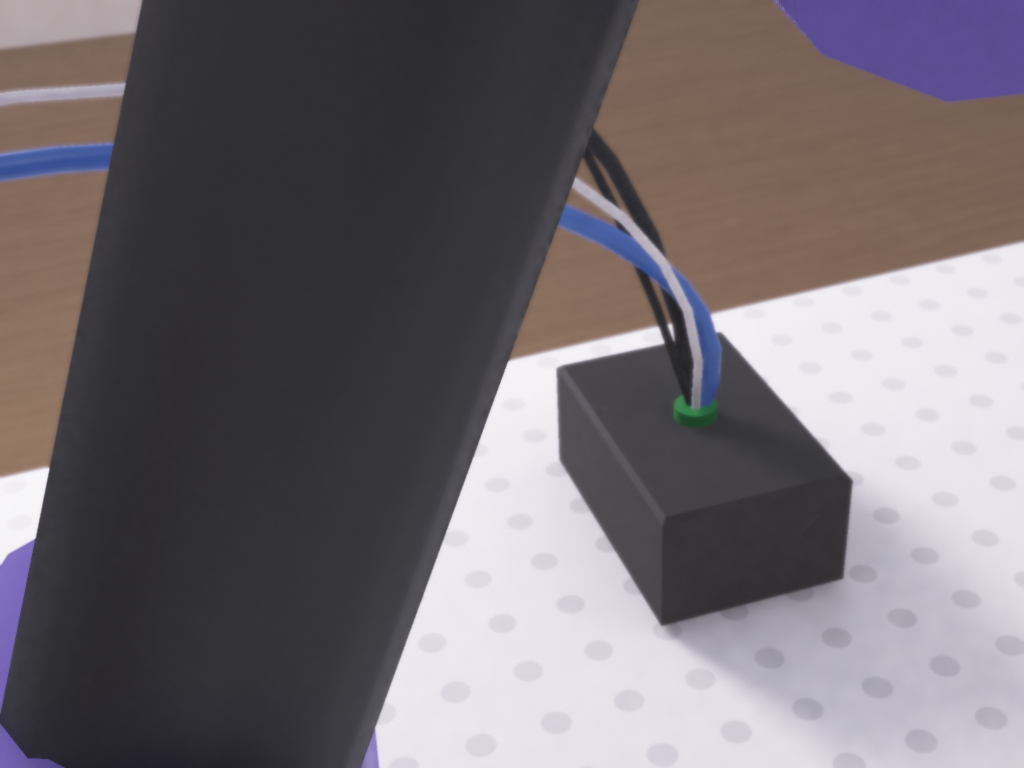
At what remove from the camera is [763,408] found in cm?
55.3

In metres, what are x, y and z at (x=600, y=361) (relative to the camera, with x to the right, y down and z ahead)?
(0.034, -0.009, 0.585)

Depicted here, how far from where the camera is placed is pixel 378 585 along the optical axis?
23.6 centimetres

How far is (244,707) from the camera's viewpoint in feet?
0.778

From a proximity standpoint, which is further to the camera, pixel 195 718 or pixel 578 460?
pixel 578 460

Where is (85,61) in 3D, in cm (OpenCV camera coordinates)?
(-80.2, -60.6, 283.9)

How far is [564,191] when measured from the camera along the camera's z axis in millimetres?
219

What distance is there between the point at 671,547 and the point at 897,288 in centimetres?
26.8

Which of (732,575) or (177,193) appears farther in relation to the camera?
(732,575)

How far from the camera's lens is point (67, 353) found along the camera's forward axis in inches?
76.42

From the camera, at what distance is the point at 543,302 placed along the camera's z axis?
1998mm

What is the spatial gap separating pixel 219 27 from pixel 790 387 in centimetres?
49.0

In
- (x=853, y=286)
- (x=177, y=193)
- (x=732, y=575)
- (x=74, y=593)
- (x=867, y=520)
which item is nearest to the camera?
(x=177, y=193)

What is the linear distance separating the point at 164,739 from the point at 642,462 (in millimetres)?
307

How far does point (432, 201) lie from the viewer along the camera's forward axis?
0.196 m

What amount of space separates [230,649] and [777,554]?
0.325 m

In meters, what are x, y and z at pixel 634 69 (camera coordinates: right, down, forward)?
(0.218, -0.559, 2.683)

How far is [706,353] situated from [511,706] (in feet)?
0.470

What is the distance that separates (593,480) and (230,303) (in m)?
0.375

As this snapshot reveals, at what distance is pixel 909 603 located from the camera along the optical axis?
0.532 meters

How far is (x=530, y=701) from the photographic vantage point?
50.0 cm

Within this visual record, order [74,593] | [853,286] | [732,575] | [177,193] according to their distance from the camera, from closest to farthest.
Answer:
[177,193] → [74,593] → [732,575] → [853,286]
